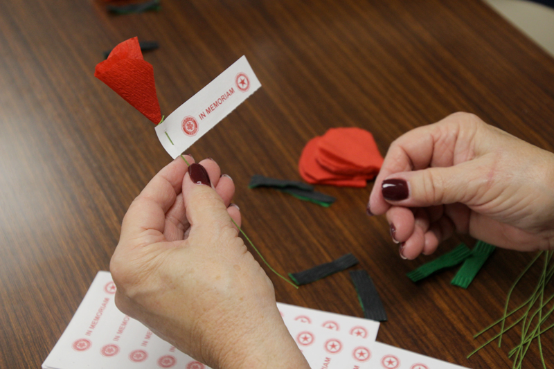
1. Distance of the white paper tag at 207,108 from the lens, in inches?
15.9 inches.
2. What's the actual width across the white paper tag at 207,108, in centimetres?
2.1 centimetres.
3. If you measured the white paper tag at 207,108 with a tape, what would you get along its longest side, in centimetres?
7.0 centimetres.
